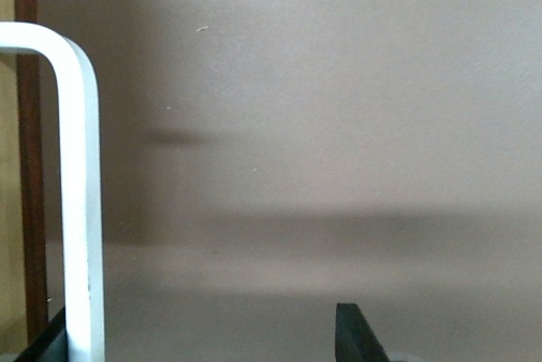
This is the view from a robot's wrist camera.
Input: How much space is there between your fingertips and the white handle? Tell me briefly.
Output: Around 12 cm, I'd say.
